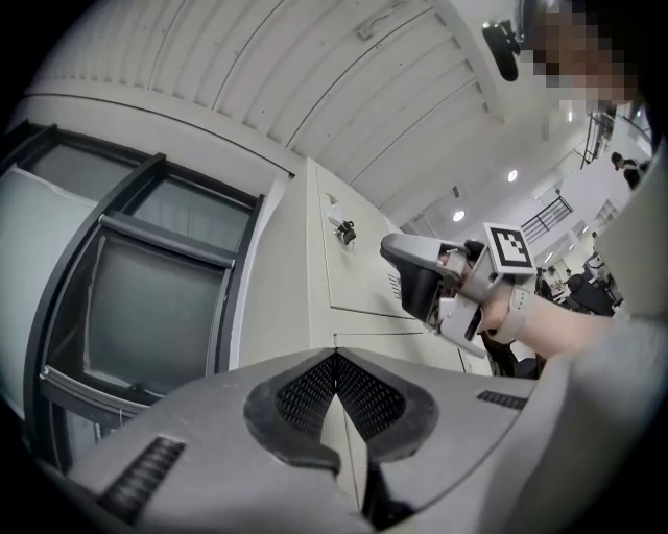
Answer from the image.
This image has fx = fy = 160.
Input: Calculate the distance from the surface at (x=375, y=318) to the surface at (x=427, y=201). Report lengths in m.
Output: 1.77 m
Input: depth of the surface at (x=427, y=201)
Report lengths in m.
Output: 1.50 m
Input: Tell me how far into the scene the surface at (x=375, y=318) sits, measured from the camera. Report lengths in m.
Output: 0.23 m
